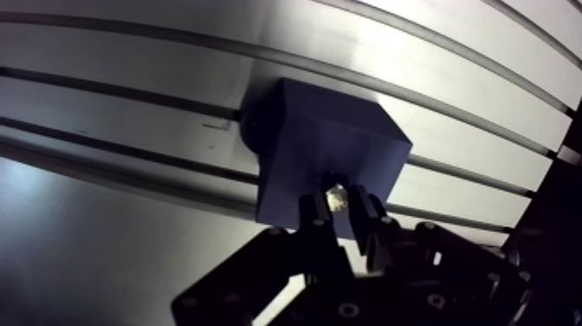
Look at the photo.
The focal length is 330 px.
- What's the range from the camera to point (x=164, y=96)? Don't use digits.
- Two hundred thirty-nine millimetres.
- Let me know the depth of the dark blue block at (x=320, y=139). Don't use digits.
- One hundred seventy-five millimetres.
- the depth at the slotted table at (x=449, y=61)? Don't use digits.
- Two hundred twenty-two millimetres.
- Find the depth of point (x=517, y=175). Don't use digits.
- Two hundred seventy-one millimetres.
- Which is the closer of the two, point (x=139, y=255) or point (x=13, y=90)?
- Point (x=13, y=90).
